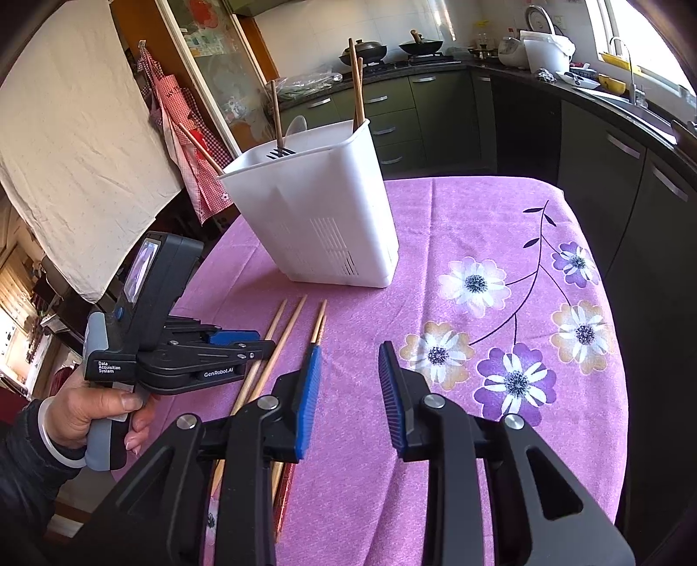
Operator: depth from camera for the purple flowered cloth at column 514, row 331
Robot: The depth of the purple flowered cloth at column 514, row 331 is 19.6 cm.
Operator: The bench at column 501, row 209 — depth?
Robot: The bench at column 501, row 209 sits 29.4 cm from the camera.
Operator: Distance, the purple flowered cloth at column 514, row 331 to the bench at column 501, row 209?
Robot: The distance of the purple flowered cloth at column 514, row 331 from the bench at column 501, row 209 is about 17.8 cm.
Operator: Which object has the greater depth, the point at column 485, row 203 or the point at column 437, row 145?
Robot: Between the point at column 485, row 203 and the point at column 437, row 145, the object deeper in the scene is the point at column 437, row 145.
Operator: Looking from the camera, how much further away is the point at column 426, row 219 than the point at column 285, row 489?
Robot: Taking the point at column 285, row 489 as the reference, the point at column 426, row 219 is farther away by 16.0 cm.
Operator: the camera and the point at column 164, row 285 more than 24 cm apart?
Robot: no
